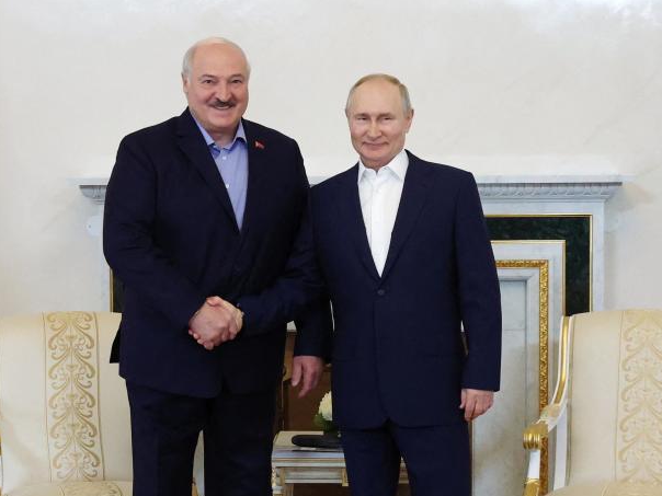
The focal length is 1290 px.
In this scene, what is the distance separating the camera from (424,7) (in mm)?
5545

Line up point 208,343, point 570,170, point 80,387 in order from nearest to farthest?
1. point 208,343
2. point 80,387
3. point 570,170

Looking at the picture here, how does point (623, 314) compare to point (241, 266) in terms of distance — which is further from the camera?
point (623, 314)

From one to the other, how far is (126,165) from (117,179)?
0.15 feet

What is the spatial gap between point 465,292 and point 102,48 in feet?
8.59

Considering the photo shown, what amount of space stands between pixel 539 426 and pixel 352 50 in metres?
2.03

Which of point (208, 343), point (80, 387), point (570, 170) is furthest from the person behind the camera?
point (570, 170)

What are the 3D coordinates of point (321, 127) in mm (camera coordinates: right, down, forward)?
(-40, -519, 5553)

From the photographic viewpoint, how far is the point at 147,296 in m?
3.61

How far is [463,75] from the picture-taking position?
218 inches

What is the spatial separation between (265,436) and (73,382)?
989mm

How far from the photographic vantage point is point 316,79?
219 inches

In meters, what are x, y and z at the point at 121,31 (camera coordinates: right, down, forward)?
(-0.91, -0.94, 5.62)

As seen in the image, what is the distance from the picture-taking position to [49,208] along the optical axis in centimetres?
562

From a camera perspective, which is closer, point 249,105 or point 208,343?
point 208,343

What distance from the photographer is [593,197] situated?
17.4ft

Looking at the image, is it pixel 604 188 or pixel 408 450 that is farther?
pixel 604 188

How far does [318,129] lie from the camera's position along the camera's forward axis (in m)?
5.56

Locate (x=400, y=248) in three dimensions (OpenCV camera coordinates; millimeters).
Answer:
(196, 0, 3609)

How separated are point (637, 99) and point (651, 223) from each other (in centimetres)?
54

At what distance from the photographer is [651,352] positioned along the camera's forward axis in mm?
4609

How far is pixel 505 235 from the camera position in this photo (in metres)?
5.33

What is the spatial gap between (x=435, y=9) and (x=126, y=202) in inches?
91.2
